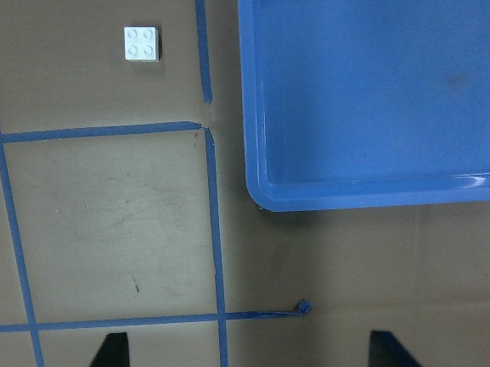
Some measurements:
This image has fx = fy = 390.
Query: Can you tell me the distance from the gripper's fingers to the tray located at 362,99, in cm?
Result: 34.8 centimetres.
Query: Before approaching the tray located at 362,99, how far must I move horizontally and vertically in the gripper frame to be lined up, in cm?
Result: 14.1 centimetres right; 13.1 centimetres up.
